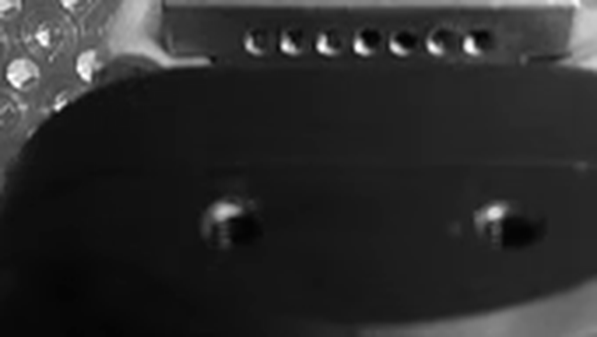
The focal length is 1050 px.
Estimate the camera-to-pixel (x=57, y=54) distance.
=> ~286mm
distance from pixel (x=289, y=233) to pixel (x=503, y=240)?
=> ~17mm
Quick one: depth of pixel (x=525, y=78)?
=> ~92mm
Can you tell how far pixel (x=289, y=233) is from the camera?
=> ~78mm
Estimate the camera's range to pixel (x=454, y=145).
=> ~85mm
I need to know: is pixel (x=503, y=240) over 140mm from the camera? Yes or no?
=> no
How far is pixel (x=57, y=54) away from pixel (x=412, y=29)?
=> ~184mm
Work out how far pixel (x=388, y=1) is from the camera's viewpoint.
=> ~118mm
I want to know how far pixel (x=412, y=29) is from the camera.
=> ~119mm
